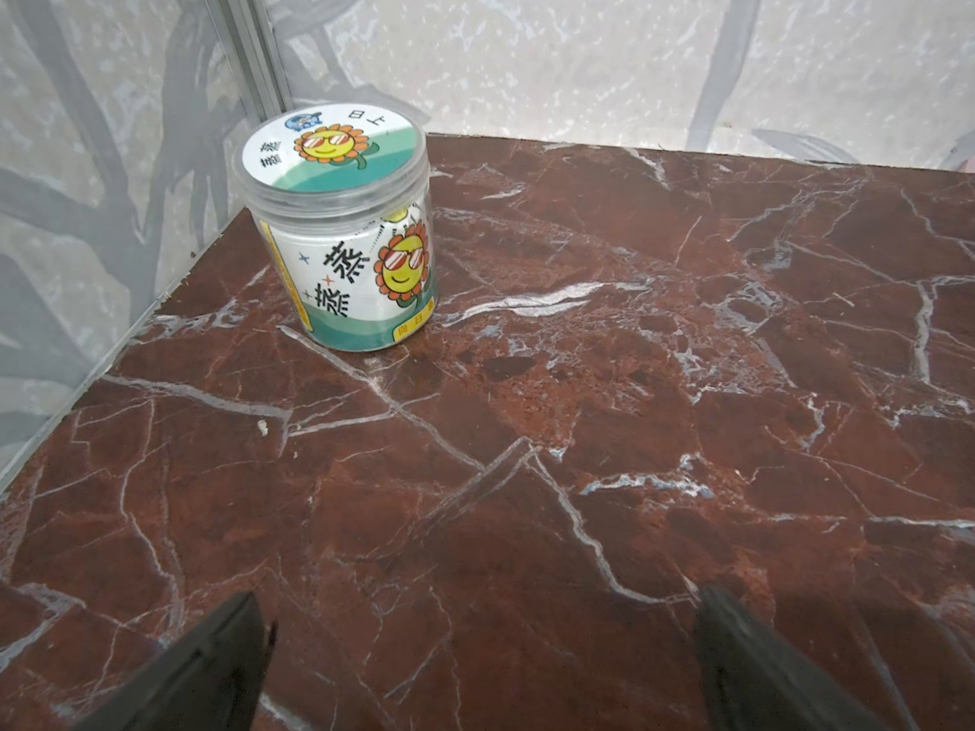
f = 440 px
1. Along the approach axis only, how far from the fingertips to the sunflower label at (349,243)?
approximately 12.5cm
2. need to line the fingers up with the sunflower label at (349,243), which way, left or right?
left
